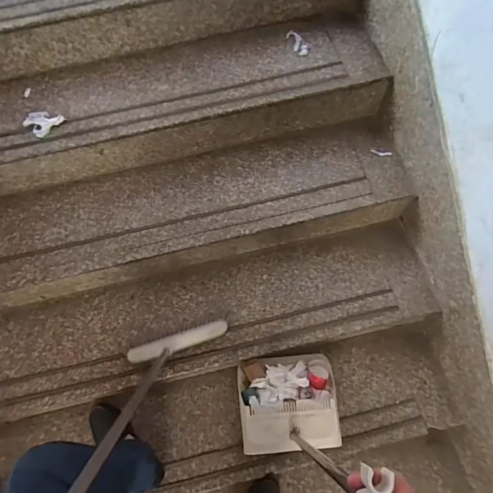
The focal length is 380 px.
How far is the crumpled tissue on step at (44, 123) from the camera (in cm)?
103.0
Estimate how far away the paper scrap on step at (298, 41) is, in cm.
111.3
